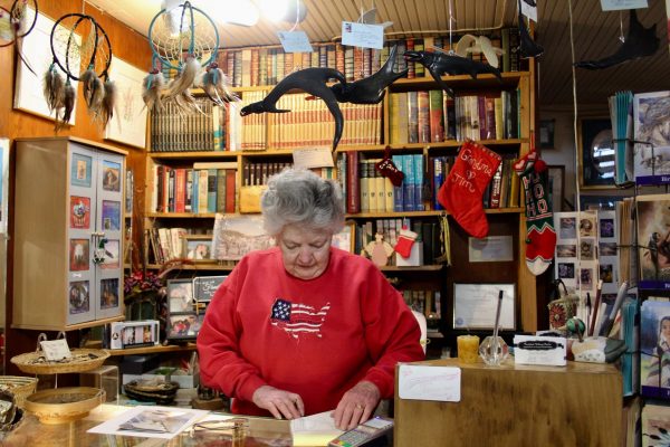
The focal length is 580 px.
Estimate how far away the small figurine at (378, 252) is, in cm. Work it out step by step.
Edge pixels: (364, 245), (387, 264)
Physical size ≈ 19.5 cm
Size in pixels = √((387 - 364)² + (264 - 245)²) = 30 px
Distance = focal length × physical size / size in pixels = 580 × 19.5 / 30 = 377.0 cm
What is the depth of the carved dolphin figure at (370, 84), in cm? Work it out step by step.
Edge pixels: (332, 92), (397, 49)
Physical size ≈ 34.3 cm
Size in pixels = √((397 - 332)² + (92 - 49)²) = 78 px
Distance = focal length × physical size / size in pixels = 580 × 34.3 / 78 = 255.1 cm
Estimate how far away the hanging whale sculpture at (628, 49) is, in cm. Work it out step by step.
Edge pixels: (577, 68), (636, 10)
Physical size ≈ 29.9 cm
Size in pixels = √((636 - 577)² + (68 - 10)²) = 83 px
Distance = focal length × physical size / size in pixels = 580 × 29.9 / 83 = 208.9 cm
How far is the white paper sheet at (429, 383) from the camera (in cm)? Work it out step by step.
Edge pixels: (397, 381), (461, 384)
Physical size ≈ 13.0 cm
Size in pixels = √((461 - 397)² + (384 - 381)²) = 64 px
Distance = focal length × physical size / size in pixels = 580 × 13.0 / 64 = 117.8 cm
